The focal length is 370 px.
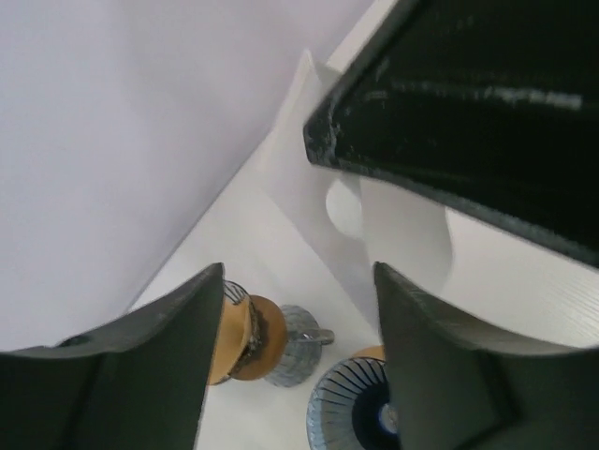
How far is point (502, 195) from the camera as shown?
70mm

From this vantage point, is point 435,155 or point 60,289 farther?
point 60,289

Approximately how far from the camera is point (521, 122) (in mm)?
63

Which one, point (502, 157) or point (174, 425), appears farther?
point (174, 425)

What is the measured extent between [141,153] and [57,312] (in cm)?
33.3

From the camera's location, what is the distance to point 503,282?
1.380 feet

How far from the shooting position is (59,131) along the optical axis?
50.1cm

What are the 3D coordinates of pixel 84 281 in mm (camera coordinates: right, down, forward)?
(-392, 96, 651)

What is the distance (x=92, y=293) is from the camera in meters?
0.674

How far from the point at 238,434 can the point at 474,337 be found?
531 millimetres

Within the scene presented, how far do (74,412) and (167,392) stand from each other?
32 mm

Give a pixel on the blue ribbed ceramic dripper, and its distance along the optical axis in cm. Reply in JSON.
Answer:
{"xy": [351, 402], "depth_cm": 30.4}

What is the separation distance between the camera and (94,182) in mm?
568

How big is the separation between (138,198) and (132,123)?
0.436 ft

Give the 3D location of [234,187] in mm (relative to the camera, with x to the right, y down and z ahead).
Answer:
(-130, -76, 699)

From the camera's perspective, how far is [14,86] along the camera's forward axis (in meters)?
0.446

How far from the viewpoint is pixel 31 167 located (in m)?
0.503

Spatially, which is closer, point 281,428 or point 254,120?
point 281,428
